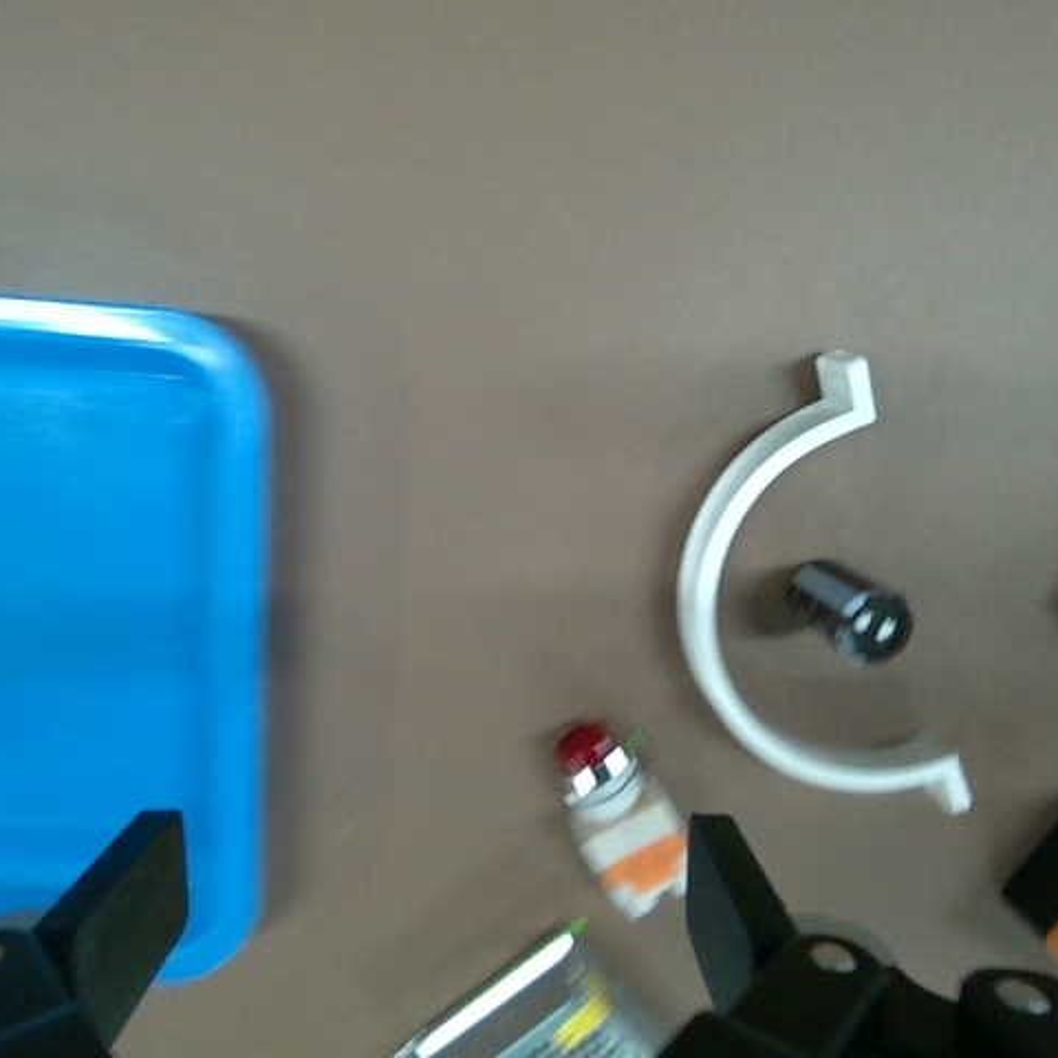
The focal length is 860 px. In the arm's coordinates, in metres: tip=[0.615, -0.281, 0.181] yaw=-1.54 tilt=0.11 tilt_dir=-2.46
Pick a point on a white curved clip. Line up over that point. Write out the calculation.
White curved clip: pixel (911, 765)
Spot straight below the gripper: (433, 612)
Gap right in the picture ≈ 0.197 m
Gap up in the picture ≈ -0.069 m
Picture right, in the arm's axes = (cos(yaw), sin(yaw)) = (cos(-1.54), sin(-1.54)) = (0.031, -1.000)
Picture up, in the arm's axes = (-sin(yaw), cos(yaw)) = (1.000, 0.031)
Move = gap right × picture right + gap up × picture up = 0.197 × (0.031, -1.000) + (-0.069) × (1.000, 0.031) = (-0.063, -0.199) m
New position = tip + move = (0.615, -0.281) + (-0.063, -0.199) = (0.552, -0.480) m
Distance to move = √((-0.063)² + (-0.199)²) = 0.209 m
Lined up before moving (within 0.02 m)? 0.209 ≥ 0.02, so no
